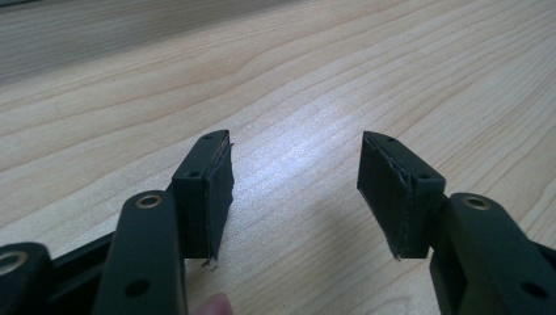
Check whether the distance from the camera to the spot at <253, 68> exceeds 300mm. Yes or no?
No
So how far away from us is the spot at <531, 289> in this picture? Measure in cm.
4.9
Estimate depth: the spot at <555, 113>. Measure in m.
0.179
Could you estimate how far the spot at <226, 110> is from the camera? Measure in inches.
5.1
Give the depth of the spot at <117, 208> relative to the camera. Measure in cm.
10.1
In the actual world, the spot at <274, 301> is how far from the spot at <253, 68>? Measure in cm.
10.5
